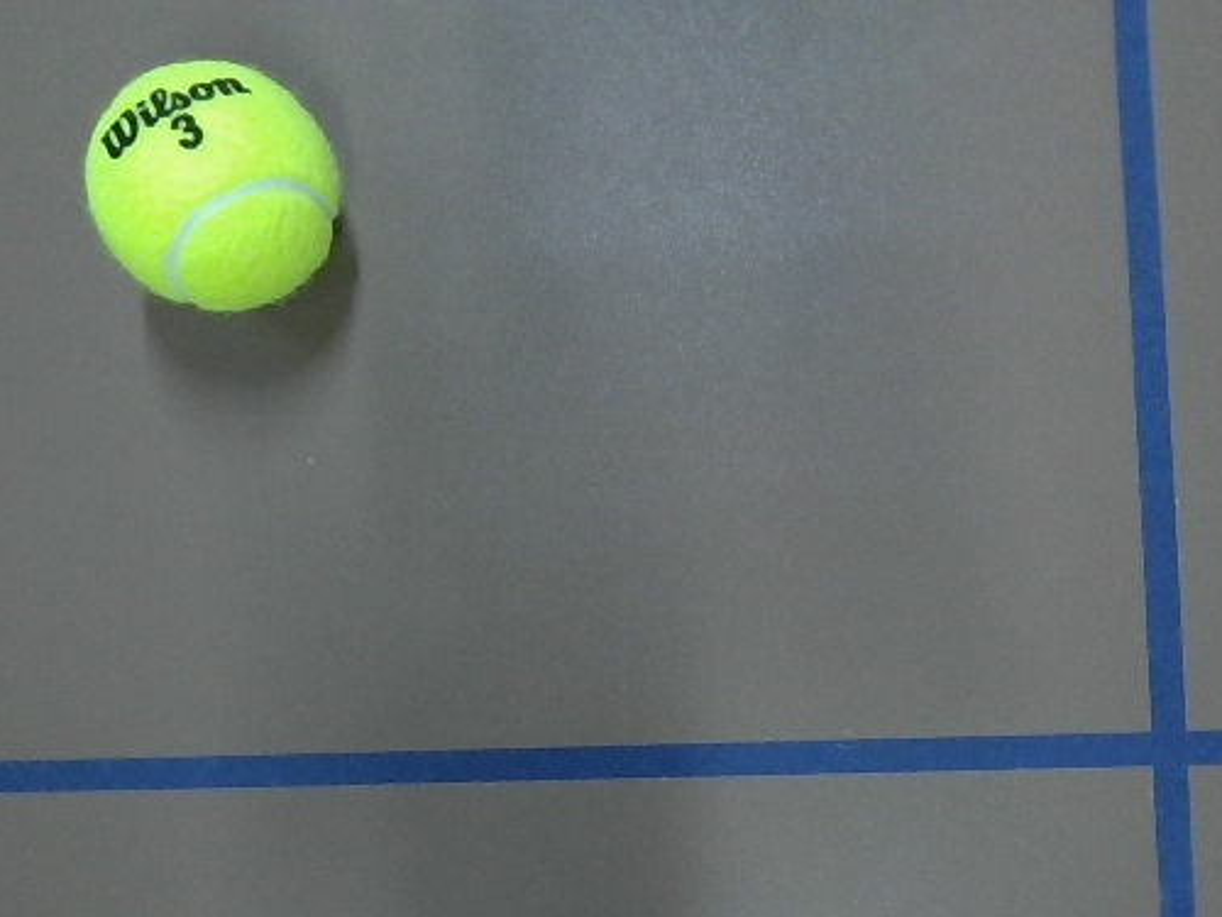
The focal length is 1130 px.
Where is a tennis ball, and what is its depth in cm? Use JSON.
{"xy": [213, 177], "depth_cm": 29.7}
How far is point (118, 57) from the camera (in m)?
0.367
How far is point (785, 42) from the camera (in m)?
0.351
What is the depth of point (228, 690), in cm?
35.4
